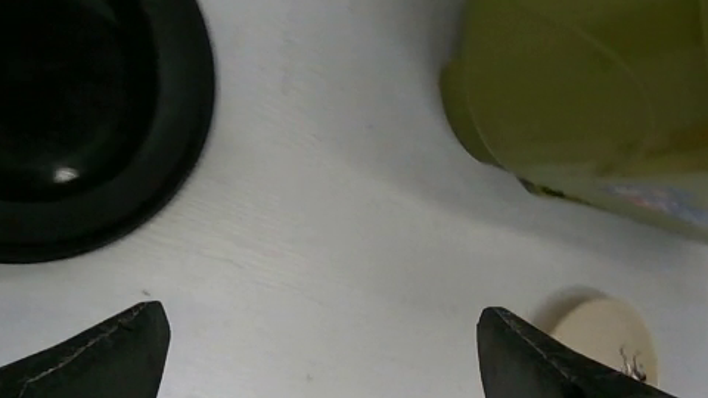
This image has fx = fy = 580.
To reach the black plate located at <19, 72>, the hand has to go left.
To be level with the black plate located at <19, 72>, the gripper must still advance 112 mm.
